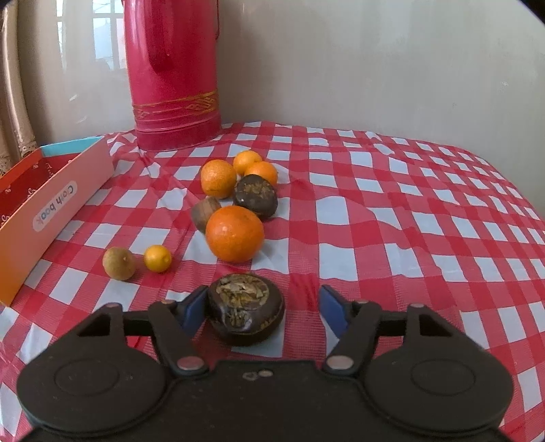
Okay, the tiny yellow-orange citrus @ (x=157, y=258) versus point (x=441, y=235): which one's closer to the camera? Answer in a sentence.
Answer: The tiny yellow-orange citrus @ (x=157, y=258) sits closer.
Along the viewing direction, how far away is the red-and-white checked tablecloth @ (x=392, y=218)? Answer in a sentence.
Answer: I'd estimate 22.3 cm.
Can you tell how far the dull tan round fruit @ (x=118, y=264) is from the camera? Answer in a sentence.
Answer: It's 15.5 cm away.
